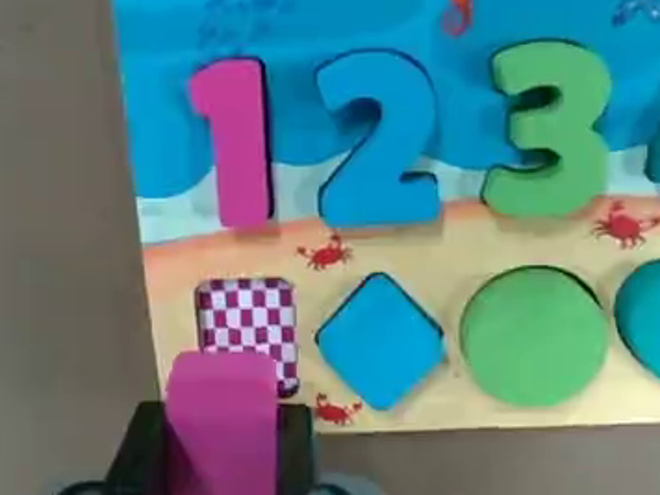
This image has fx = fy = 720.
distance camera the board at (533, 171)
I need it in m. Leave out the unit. 0.164
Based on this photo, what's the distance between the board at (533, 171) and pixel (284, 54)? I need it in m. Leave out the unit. 0.061
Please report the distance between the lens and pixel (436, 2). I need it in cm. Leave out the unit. 15.2
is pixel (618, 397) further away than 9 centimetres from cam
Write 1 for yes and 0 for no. 1
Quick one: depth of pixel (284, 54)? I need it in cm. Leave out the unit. 15.4
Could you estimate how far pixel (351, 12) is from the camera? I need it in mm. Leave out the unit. 152
